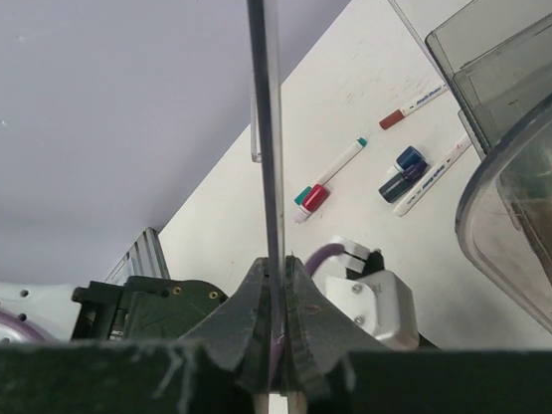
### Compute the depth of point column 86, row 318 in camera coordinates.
316 millimetres

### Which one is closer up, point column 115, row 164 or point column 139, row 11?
point column 139, row 11

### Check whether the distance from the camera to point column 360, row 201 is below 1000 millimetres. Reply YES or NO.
YES

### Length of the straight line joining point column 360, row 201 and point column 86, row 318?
333 millimetres

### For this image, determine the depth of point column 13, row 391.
31 millimetres

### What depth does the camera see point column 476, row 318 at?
377 millimetres

